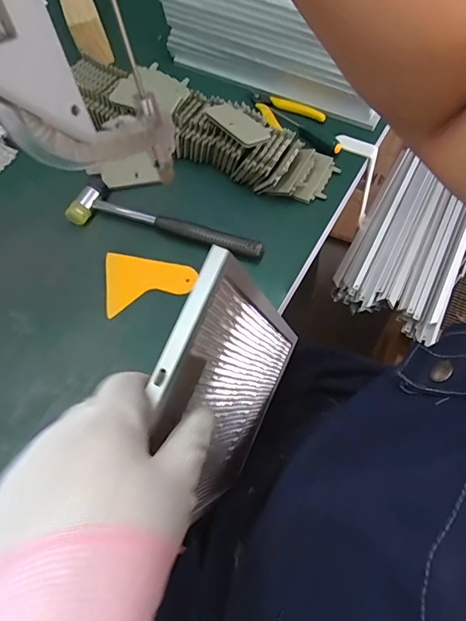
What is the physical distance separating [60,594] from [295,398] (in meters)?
0.406

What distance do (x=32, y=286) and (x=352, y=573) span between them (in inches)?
20.25

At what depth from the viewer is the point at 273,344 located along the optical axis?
21.12 inches

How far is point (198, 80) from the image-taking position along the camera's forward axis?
0.697m

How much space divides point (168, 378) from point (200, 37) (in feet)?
2.004

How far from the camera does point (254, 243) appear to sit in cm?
50.4

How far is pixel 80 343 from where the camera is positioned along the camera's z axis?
488 millimetres

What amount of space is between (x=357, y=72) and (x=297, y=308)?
1.016m

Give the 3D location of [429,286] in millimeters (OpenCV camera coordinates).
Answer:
(279, -35, 571)

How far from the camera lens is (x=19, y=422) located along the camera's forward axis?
1.464ft

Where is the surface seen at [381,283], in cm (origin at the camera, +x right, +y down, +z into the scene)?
(22.4, -4.1, 61.6)

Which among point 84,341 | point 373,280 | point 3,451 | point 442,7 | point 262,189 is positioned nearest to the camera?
point 442,7

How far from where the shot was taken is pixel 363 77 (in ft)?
0.783

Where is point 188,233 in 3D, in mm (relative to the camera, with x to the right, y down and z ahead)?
(-48, -94, 526)

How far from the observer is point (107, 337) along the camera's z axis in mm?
484

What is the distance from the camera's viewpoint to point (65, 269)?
579mm

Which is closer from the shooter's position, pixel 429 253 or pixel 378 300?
pixel 429 253

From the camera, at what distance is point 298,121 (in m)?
0.609

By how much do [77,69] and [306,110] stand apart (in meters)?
0.321

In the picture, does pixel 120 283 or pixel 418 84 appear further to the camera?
pixel 120 283

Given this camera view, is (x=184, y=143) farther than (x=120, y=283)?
Yes

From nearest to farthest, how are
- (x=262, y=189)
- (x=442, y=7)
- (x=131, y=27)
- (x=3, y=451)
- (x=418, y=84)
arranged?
1. (x=442, y=7)
2. (x=418, y=84)
3. (x=3, y=451)
4. (x=262, y=189)
5. (x=131, y=27)

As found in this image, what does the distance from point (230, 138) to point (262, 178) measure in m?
0.063
